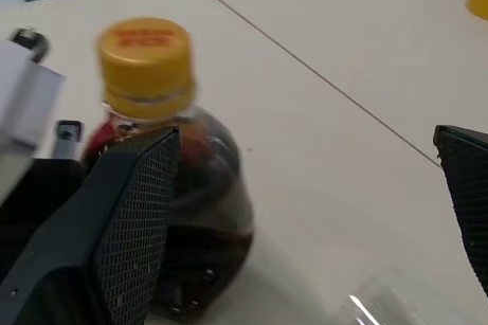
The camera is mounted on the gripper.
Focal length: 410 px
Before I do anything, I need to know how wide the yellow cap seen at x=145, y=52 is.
27 millimeters.
